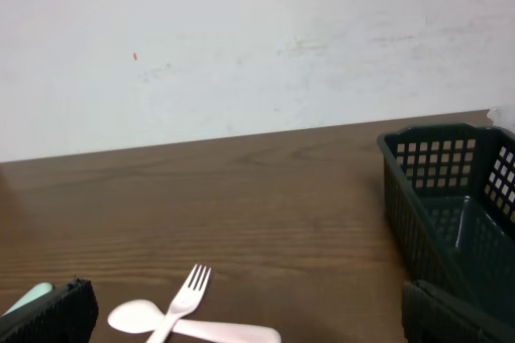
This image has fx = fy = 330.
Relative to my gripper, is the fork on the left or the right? Left
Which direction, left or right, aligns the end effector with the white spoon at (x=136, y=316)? Left
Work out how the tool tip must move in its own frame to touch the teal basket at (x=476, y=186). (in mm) Right 262 mm, down 93 mm, forward 257 mm
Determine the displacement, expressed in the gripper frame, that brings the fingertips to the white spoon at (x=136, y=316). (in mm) Left 97 mm, down 168 mm, forward 142 mm
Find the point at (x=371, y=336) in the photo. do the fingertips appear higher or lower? Higher
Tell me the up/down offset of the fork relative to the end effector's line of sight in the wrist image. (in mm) Down 161 mm
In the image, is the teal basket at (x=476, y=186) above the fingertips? Yes
